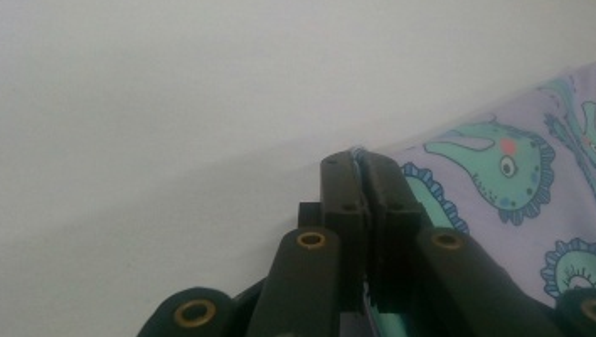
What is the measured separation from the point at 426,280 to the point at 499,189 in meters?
0.11

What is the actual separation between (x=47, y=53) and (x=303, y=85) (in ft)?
0.31

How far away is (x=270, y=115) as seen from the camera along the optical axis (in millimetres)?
148

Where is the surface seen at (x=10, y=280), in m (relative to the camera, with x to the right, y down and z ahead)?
(-0.073, 0.029, 0.096)

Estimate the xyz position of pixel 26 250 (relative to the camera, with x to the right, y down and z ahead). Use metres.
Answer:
(-0.072, 0.022, 0.100)

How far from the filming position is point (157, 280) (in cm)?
10.6

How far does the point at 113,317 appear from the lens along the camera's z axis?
9.8 cm

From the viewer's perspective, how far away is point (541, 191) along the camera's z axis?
0.17 metres

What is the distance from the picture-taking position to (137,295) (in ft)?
0.34

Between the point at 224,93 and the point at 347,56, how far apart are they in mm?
69

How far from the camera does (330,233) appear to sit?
7.8 cm

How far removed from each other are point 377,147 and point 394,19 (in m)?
0.10

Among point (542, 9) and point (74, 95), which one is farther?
point (542, 9)

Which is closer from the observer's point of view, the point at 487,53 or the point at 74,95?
the point at 74,95

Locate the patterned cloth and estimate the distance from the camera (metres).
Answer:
[551,196], 0.166 metres

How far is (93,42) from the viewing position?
0.459 feet

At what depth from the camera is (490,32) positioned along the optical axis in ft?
0.80

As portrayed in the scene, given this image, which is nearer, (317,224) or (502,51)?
(317,224)
